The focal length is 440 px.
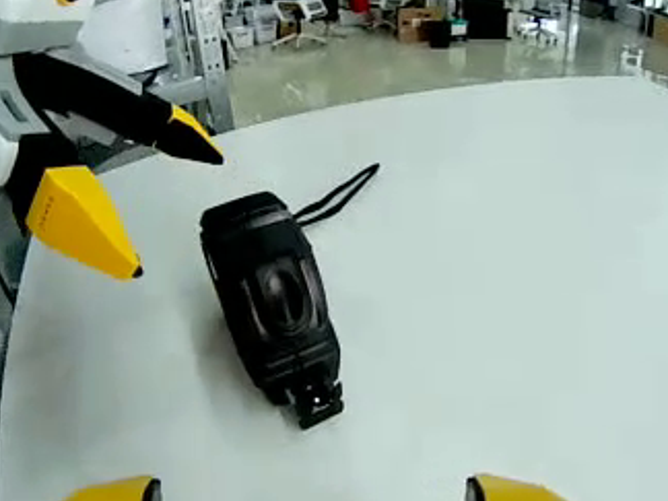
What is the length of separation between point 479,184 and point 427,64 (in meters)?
3.73

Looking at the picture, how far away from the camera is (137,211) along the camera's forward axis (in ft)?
1.24

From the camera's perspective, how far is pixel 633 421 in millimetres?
186

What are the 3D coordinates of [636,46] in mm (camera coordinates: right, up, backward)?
(4072, 2810, -4359)

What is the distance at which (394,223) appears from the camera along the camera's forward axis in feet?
1.11

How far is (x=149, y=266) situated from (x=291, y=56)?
436.7 cm

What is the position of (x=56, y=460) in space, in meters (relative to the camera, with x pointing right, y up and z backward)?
(-0.151, -0.113, -0.182)

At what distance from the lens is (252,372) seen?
202 millimetres

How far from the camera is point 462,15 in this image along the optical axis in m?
4.37

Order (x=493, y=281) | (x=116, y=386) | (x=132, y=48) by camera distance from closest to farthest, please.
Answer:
(x=116, y=386), (x=493, y=281), (x=132, y=48)

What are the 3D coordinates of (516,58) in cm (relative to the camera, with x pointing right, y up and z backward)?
(188.0, 199.0, -390.6)

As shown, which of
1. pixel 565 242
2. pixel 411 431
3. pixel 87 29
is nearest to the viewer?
pixel 411 431

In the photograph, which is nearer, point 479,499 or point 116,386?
point 479,499

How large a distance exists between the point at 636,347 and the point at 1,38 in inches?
15.11

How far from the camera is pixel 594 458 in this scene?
0.569 ft

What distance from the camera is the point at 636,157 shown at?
0.44 metres

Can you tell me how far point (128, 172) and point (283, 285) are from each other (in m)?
0.35

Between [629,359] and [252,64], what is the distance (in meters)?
4.40

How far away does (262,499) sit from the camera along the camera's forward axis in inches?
6.79

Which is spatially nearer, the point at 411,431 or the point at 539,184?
the point at 411,431

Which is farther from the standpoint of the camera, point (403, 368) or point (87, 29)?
point (87, 29)

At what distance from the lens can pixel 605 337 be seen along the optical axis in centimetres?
23.5

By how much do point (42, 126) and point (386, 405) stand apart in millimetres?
204
